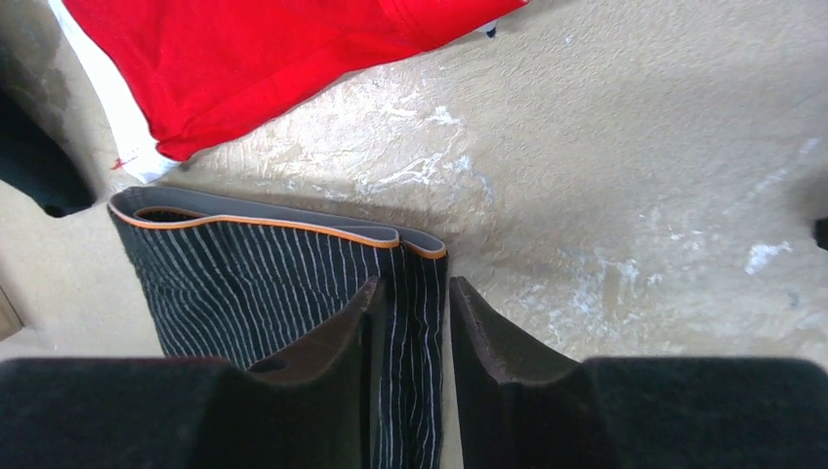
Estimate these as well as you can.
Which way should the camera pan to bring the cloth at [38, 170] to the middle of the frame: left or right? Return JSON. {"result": "left"}
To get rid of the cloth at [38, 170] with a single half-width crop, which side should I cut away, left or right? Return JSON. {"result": "left"}
